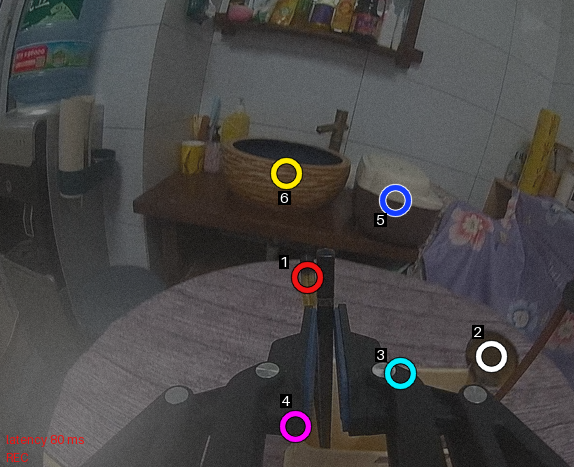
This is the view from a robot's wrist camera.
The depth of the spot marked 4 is 0.06 metres.
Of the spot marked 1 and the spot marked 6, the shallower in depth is the spot marked 1.
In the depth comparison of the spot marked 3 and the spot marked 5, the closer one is the spot marked 3.
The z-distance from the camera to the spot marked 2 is 0.15 metres.
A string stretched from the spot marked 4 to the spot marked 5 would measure 0.64 metres.
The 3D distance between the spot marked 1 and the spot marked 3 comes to 0.10 metres.
